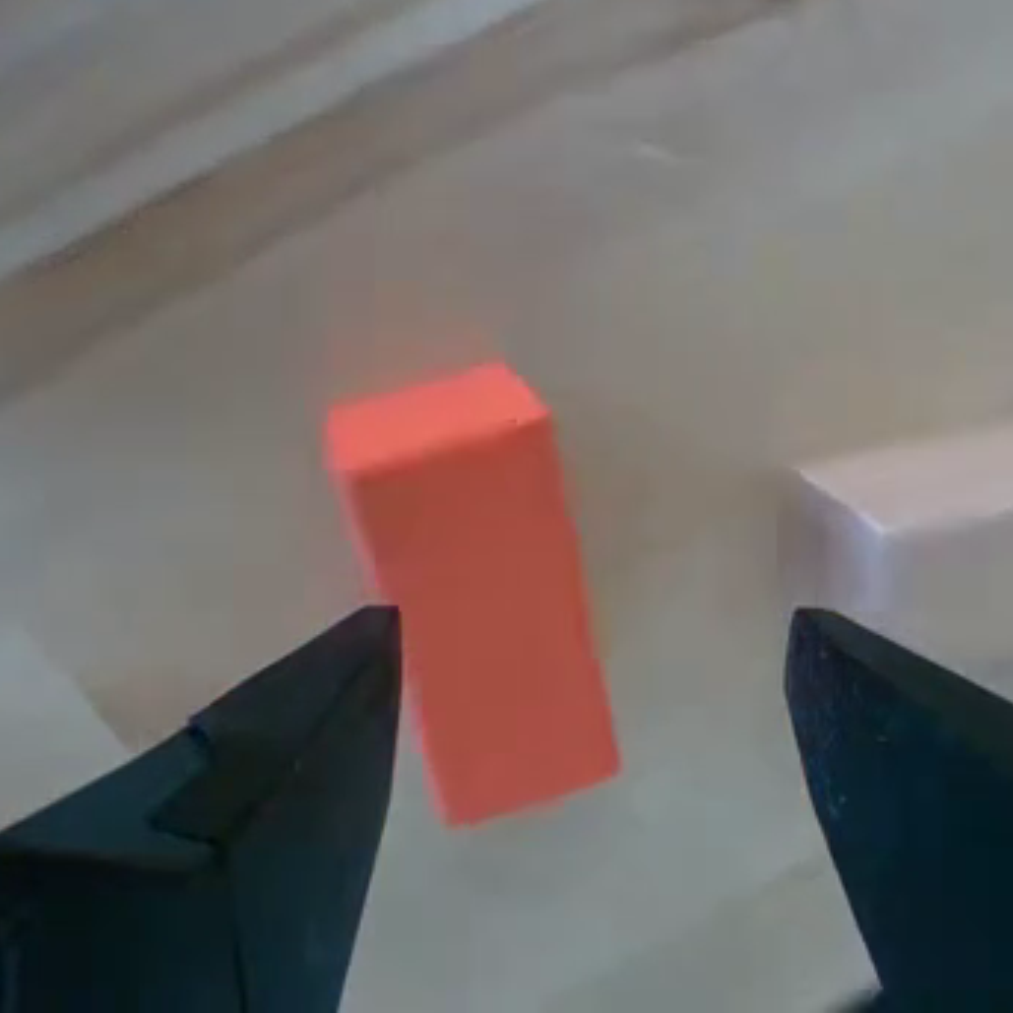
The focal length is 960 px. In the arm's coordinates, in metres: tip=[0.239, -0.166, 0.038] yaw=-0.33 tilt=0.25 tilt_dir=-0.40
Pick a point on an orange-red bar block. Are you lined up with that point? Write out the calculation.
Orange-red bar block: pixel (471, 589)
Where the gripper would land: (555, 569)
Error right in the picture ≈ -0.011 m
Error up in the picture ≈ -0.002 m
Picture right, in the arm's axes = (cos(yaw), sin(yaw)) = (cos(-0.33), sin(-0.33)) = (0.946, -0.324)
Picture up, in the arm's axes = (-sin(yaw), cos(yaw)) = (0.324, 0.946)
Move = error right · picture right + error up · picture up = -0.011 · (0.946, -0.324) + (-0.002) · (0.324, 0.946) = (-0.011, 0.002) m
Target = tip + move = (0.239, -0.166) + (-0.011, 0.002) = (0.228, -0.164) m
Length of the move = √((-0.011)² + 0.002²) = 0.011 m
Lined up (within 0.02 m)? 0.011 < 0.02, so yes
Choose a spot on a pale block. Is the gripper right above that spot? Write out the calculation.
Pale block: pixel (990, 512)
Where the gripper would land: (555, 569)
Error right in the picture ≈ 0.068 m
Error up in the picture ≈ 0.002 m
Picture right, in the arm's axes = (cos(yaw), sin(yaw)) = (cos(-0.33), sin(-0.33)) = (0.946, -0.324)
Picture up, in the arm's axes = (-sin(yaw), cos(yaw)) = (0.324, 0.946)
Move = error right · picture right + error up · picture up = 0.068 · (0.946, -0.324) + 0.002 · (0.324, 0.946) = (0.065, -0.020) m
Target = tip + move = (0.239, -0.166) + (0.065, -0.020) = (0.304, -0.186) m
Length of the move = √(0.065² + (-0.020)²) = 0.068 m
Lined up (within 0.02 m)? 0.068 ≥ 0.02, so no
